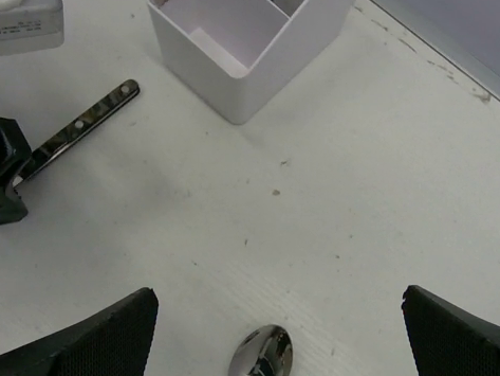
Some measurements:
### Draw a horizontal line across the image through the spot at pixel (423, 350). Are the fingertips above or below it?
above

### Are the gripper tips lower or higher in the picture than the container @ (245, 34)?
lower

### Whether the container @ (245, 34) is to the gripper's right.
no

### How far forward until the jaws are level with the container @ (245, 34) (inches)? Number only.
9.4

